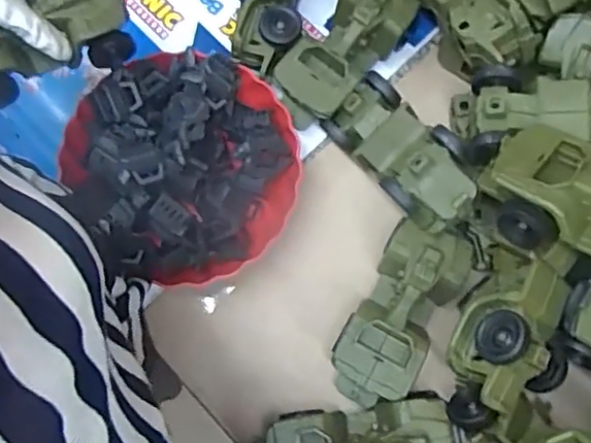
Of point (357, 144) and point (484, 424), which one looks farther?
point (357, 144)

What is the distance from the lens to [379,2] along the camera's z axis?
65.4cm

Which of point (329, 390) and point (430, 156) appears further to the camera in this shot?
point (329, 390)

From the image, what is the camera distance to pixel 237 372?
2.237 ft

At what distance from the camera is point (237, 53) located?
0.675 metres

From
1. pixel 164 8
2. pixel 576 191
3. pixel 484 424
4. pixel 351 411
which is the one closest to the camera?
pixel 576 191

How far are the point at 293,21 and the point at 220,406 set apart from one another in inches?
15.93

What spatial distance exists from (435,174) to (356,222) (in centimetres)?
13.5

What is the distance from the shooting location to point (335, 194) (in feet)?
2.305

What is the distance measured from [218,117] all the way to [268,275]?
0.177 m

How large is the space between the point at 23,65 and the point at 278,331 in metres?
0.357

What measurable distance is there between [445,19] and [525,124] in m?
0.141

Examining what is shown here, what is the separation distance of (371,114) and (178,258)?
24.1 cm

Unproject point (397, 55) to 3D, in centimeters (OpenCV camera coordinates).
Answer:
(11.6, -18.9, 73.4)

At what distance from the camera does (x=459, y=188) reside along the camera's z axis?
1.882ft

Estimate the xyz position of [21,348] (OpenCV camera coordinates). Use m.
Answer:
(-0.109, 0.051, 0.257)

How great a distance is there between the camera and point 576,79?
566 mm

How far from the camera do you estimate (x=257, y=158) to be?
69.9cm

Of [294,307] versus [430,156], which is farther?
[294,307]

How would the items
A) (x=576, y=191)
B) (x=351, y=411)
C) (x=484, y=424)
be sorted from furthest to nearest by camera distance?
(x=351, y=411) → (x=484, y=424) → (x=576, y=191)

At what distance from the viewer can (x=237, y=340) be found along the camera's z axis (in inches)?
27.23

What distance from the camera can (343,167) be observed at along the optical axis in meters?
0.706

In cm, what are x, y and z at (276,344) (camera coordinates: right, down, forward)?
(-2.0, 13.0, 68.4)
